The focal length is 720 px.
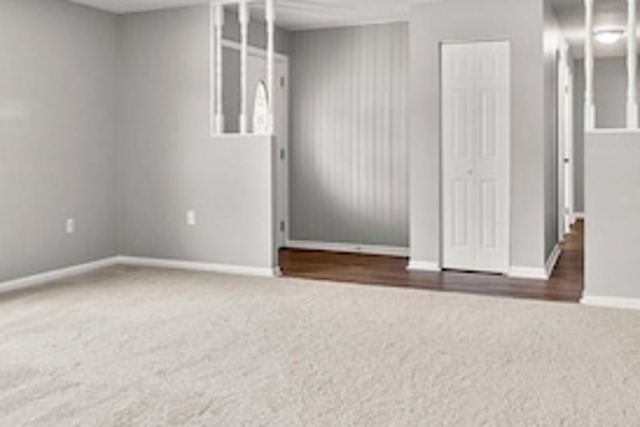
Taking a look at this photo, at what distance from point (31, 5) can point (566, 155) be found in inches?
263

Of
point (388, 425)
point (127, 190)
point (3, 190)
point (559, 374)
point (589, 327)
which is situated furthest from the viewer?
point (127, 190)

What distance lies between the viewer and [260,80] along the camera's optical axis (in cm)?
734

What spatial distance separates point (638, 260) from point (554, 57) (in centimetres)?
247

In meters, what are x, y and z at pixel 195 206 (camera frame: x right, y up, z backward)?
(-1.18, 0.07, -6.61)

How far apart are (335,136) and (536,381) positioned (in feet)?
15.5

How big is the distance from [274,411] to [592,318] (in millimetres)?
2591

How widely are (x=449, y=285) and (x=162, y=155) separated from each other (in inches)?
114

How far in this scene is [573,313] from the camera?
4.97m

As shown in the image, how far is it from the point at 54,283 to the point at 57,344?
1931mm

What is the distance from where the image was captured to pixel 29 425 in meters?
2.91

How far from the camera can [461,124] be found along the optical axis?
6.44 metres

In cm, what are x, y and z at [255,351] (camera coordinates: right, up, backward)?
(-37, -75, -403)

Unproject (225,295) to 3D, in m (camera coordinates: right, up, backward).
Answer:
(-0.73, -0.61, -5.49)

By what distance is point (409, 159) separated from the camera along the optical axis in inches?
270

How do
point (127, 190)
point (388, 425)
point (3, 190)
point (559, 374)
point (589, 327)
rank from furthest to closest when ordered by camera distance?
point (127, 190) → point (3, 190) → point (589, 327) → point (559, 374) → point (388, 425)

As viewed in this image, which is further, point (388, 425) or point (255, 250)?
point (255, 250)

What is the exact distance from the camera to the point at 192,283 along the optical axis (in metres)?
5.95

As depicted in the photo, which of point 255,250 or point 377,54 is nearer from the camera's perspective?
point 255,250

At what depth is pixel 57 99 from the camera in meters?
6.01

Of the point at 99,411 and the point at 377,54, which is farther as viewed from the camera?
the point at 377,54

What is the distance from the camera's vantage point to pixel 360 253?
7.73 metres

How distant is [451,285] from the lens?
5.87 meters
